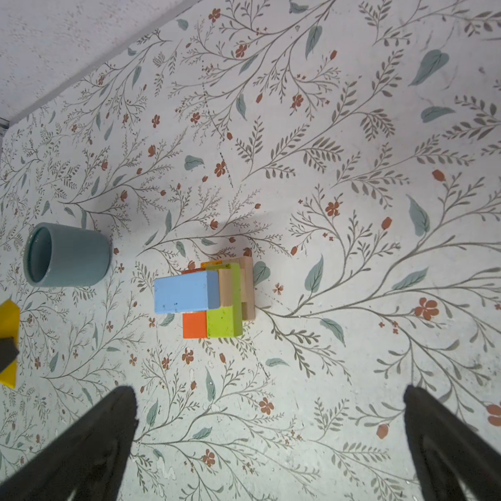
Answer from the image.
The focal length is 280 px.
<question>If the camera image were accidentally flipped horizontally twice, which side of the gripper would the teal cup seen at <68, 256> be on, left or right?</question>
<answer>Left.</answer>
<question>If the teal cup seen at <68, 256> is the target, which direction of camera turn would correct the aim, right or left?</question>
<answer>Left.</answer>
